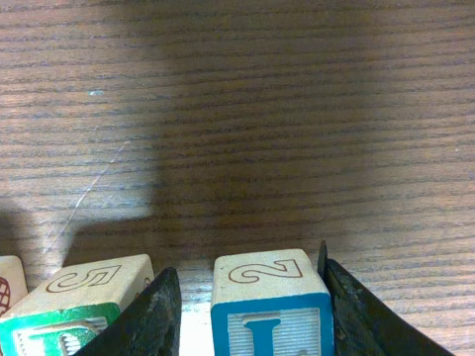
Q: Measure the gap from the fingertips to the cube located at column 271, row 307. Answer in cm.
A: approx 2.2 centimeters
